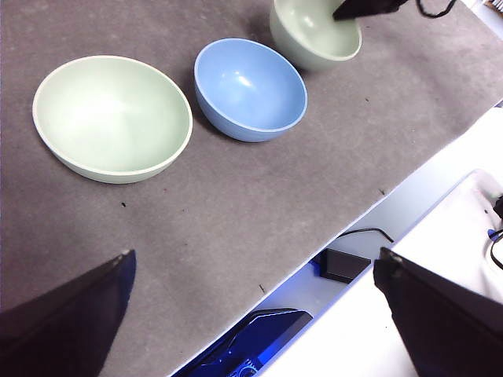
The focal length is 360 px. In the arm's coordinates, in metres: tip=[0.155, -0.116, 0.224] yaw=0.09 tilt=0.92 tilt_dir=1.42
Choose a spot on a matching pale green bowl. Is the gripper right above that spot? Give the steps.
Matching pale green bowl: at (111, 118)
Going straight down, the gripper lands at: (180, 349)
Gap right in the image ~ -0.097 m
Gap up in the image ~ 0.223 m
Image right, in the arm's axes = (cos(yaw), sin(yaw)) = (cos(0.09), sin(0.09)) = (0.996, 0.090)
Image up, in the arm's axes = (-sin(yaw), cos(yaw)) = (-0.090, 0.996)
Move = gap right * image right + gap up * image up = -0.097 * (0.996, 0.090) + 0.223 * (-0.090, 0.996) = (-0.117, 0.213) m
Target = tip + move = (0.155, -0.116) + (-0.117, 0.213) = (0.038, 0.097) m
Distance to move = sqrt((-0.117)**2 + 0.213**2) = 0.243 m
Lined up (within 0.02 m)? 0.243 >= 0.02, so no
